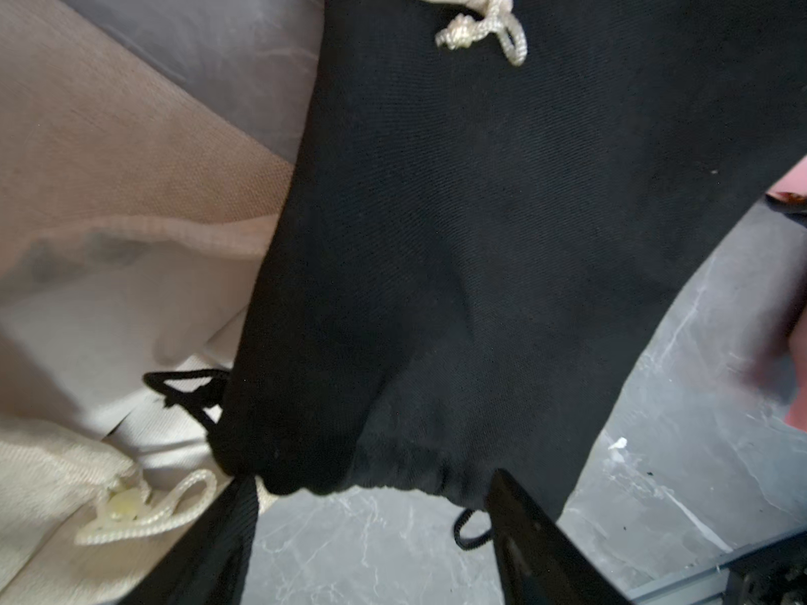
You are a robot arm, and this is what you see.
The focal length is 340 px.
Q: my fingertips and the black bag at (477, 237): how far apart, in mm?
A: 94 millimetres
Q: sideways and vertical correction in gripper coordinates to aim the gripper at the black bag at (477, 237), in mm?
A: right: 41 millimetres and up: 46 millimetres
